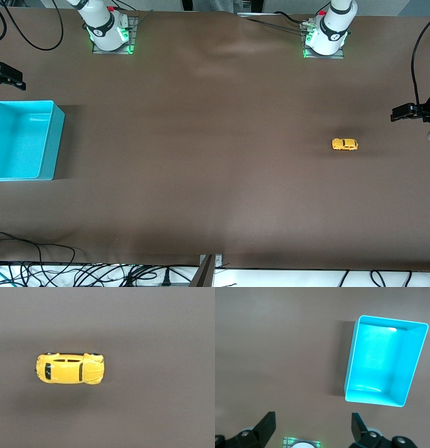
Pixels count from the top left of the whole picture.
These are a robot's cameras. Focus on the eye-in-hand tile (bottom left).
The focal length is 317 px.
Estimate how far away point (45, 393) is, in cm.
52.1
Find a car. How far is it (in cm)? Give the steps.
Location: (70, 369)
Edge pixels: (36, 368), (104, 368)
Apparent span = 104 - 36 = 68 px
Real span ≈ 10.5 cm
Distance from the camera = focal length * real span / apparent span = 317 * 10.5 / 68 = 48.9 cm
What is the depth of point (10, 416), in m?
0.532
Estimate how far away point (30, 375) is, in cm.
51.3
